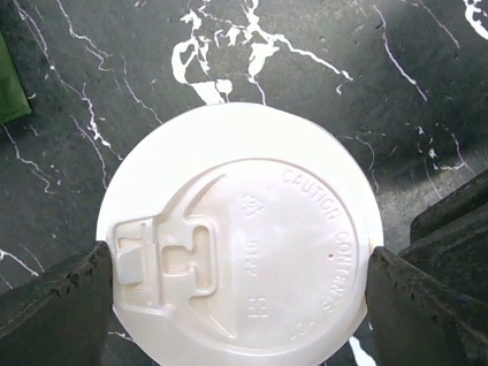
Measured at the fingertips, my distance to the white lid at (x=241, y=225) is 11 millimeters.
